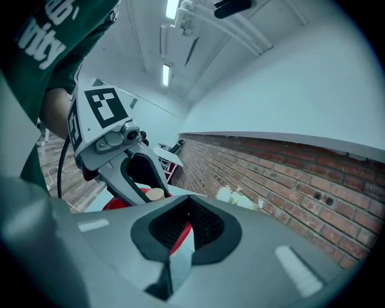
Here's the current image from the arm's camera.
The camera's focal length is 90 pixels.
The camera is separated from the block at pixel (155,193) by 0.4 ft.
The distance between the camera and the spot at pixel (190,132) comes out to 7.1 ft.
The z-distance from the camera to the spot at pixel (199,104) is 8.6 ft.
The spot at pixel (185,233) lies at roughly 0.5 ft from the camera.
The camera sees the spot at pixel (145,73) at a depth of 9.9 ft.
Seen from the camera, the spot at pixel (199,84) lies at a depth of 8.5 ft.
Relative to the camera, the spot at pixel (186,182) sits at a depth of 4.9 ft.
